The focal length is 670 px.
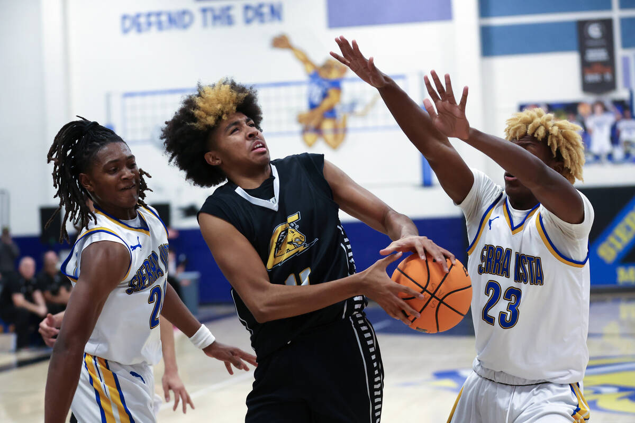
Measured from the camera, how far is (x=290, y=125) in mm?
12438

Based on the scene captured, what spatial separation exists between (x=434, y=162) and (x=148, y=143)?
10.7 metres

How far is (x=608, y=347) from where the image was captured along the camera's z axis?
23.3 ft

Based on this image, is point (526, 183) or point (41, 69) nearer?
point (526, 183)

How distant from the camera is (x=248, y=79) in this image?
12.5m

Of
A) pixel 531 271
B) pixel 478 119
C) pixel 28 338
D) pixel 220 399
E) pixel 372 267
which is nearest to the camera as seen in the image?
pixel 372 267

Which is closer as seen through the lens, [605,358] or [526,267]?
[526,267]

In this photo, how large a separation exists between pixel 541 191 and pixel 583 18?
10840mm

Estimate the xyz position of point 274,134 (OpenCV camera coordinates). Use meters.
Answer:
(-0.80, -1.45, 12.48)

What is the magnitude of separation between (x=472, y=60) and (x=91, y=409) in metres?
10.6

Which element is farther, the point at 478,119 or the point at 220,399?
the point at 478,119

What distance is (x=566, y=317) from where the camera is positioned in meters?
2.56

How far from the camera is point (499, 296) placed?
263 cm

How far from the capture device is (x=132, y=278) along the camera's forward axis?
240cm

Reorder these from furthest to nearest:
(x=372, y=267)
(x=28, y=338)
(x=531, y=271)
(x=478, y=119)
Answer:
1. (x=478, y=119)
2. (x=28, y=338)
3. (x=531, y=271)
4. (x=372, y=267)

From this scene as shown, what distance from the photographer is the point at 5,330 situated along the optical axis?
11578mm

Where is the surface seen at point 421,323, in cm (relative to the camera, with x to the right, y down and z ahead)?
(36, 39, 233)

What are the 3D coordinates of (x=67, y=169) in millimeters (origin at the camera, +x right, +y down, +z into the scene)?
(-971, -161, 2586)

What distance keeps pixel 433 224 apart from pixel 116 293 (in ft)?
33.0

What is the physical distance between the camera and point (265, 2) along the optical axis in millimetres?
12594

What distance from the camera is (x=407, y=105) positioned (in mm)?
2723

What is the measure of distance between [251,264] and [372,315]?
8608 mm

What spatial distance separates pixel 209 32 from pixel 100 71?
226 cm
